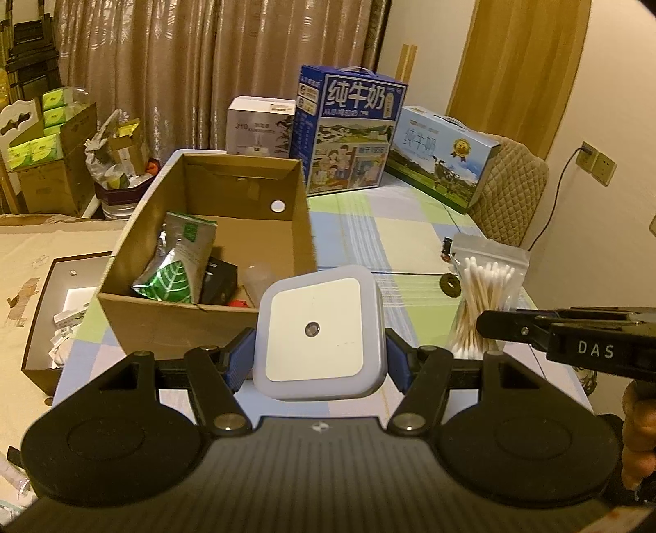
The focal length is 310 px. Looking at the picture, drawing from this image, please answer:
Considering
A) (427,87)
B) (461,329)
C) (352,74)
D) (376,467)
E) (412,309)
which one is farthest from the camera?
(427,87)

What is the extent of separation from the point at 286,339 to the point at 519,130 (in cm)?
107.1

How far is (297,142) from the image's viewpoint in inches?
24.04

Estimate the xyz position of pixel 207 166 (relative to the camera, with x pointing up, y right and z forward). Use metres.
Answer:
(0.158, -0.193, 0.480)

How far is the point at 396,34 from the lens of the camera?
1068 mm

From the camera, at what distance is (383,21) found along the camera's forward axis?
1154mm

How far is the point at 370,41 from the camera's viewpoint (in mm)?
1230

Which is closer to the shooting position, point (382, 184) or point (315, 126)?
point (315, 126)

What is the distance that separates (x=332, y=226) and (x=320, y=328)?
0.47 meters

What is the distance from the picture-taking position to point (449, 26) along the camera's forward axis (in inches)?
26.74

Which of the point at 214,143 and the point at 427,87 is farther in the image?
the point at 214,143

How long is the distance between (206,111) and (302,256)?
1.39 meters

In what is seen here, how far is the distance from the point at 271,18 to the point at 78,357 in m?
1.55

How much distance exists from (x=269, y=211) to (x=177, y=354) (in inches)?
13.26

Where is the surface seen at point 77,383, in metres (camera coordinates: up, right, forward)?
(-0.148, -0.291, 0.256)

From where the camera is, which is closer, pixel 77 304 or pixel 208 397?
pixel 208 397

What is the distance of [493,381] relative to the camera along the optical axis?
0.227ft

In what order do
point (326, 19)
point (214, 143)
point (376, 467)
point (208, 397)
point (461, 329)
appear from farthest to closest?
point (214, 143) > point (326, 19) > point (461, 329) > point (208, 397) > point (376, 467)

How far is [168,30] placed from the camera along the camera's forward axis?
1.06 metres

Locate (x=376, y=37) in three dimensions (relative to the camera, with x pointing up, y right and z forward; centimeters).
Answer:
(110.9, 27.8, 121.2)

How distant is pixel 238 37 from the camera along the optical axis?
1.19m

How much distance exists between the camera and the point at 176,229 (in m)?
0.37

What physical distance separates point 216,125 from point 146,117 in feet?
1.43
